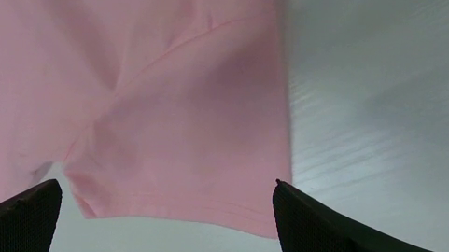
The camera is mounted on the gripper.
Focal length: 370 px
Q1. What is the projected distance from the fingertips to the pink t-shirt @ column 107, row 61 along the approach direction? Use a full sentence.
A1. The pink t-shirt @ column 107, row 61 lies ahead of the gripper tips, along the gripper axis, by 0.101 metres.

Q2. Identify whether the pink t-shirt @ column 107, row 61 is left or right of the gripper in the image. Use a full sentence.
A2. With respect to the fingers, the pink t-shirt @ column 107, row 61 is located on the left.

